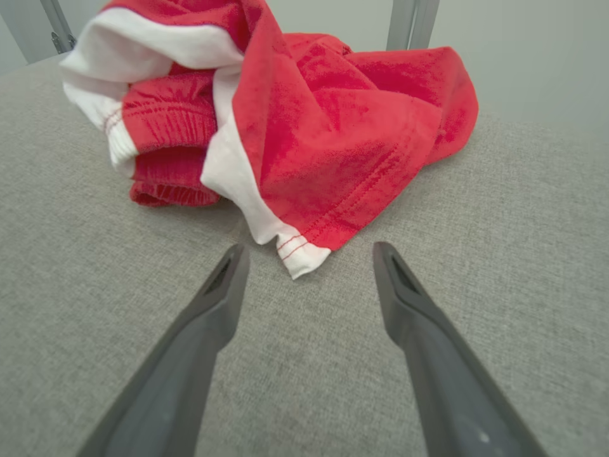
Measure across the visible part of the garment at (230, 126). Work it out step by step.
Real size ≈ 16.8 cm
Endpoints: (63, 84), (416, 174)
Apparent size = √((416 − 63)² + (174 − 84)²) = 364 px
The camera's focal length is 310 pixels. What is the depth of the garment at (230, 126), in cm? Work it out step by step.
Distance from the camera = focal length × real size / apparent size = 310 × 16.8 / 364 = 14.3 cm
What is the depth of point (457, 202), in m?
0.18
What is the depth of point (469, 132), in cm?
20.4
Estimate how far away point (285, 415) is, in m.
0.11
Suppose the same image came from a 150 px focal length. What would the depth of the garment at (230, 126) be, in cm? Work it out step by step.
Distance from the camera = focal length × real size / apparent size = 150 × 16.8 / 364 = 6.9 cm
